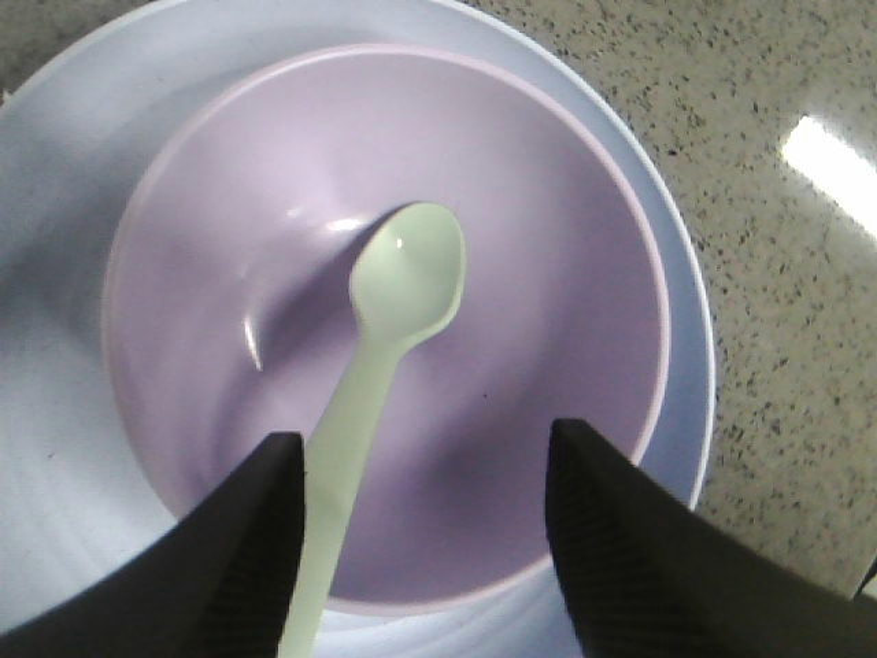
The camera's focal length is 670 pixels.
**How far away from the fingertips is the spoon seen at (x=409, y=270), in centimeters? No need to be exact.**
about 9 centimetres

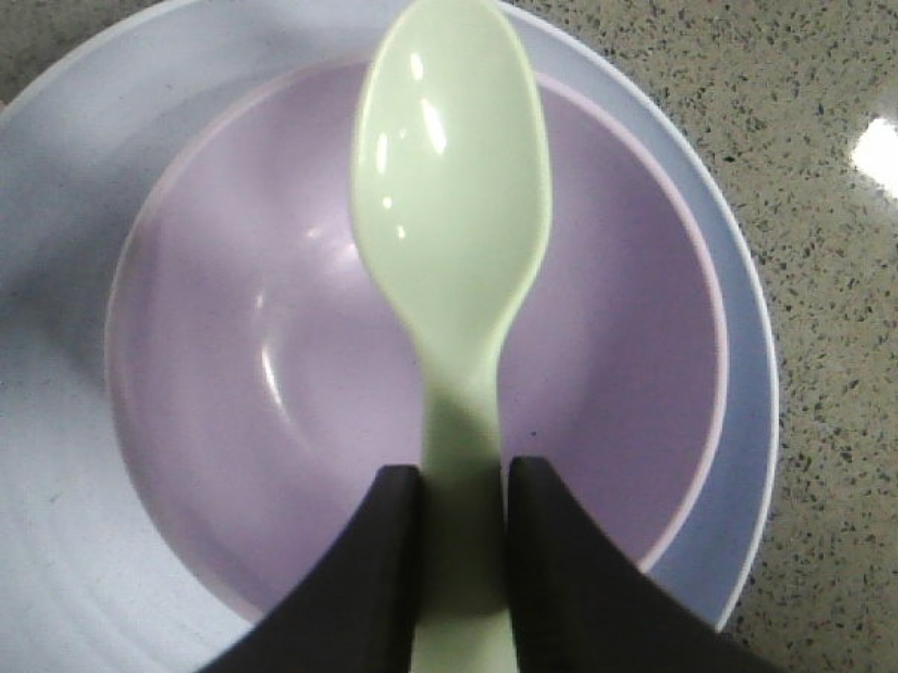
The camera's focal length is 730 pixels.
**How far away from the fingertips is the spoon seen at (x=451, y=189), in centimeters? No need to be exact.**
about 5 centimetres

